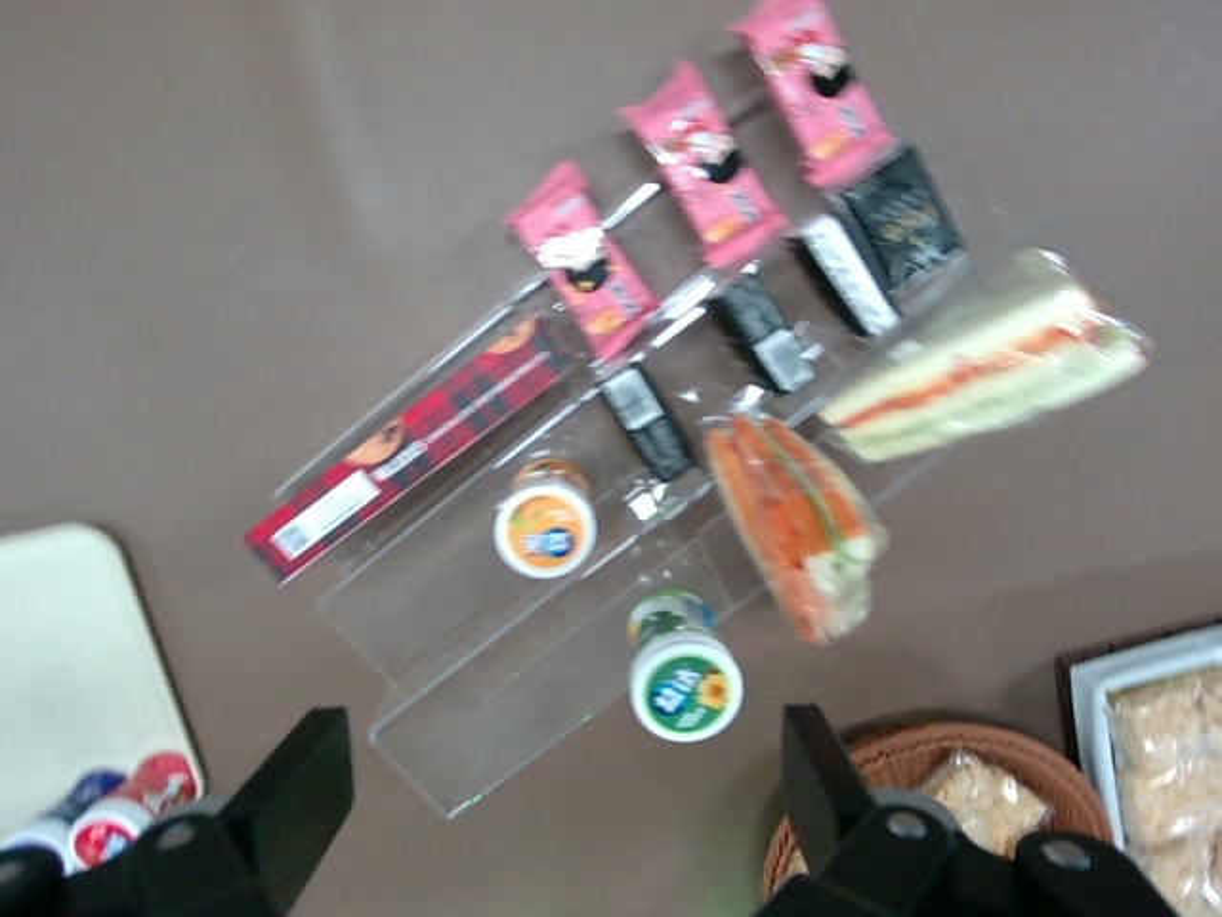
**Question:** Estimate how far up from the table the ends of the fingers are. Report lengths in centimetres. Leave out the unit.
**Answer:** 42.8

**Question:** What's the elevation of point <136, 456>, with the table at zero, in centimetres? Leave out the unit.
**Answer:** 0.0

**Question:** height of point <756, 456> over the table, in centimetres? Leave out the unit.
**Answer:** 18.7

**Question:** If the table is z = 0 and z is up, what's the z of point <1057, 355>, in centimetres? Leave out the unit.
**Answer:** 24.3

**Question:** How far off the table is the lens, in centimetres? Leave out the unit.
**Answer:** 57.0

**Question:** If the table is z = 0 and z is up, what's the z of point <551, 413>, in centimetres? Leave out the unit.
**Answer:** 2.4

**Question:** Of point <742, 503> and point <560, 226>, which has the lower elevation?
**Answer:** point <560, 226>

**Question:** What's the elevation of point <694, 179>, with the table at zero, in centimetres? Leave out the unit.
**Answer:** 6.8

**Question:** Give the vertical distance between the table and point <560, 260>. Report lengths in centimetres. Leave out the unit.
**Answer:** 6.9

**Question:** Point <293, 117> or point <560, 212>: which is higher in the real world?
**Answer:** point <560, 212>

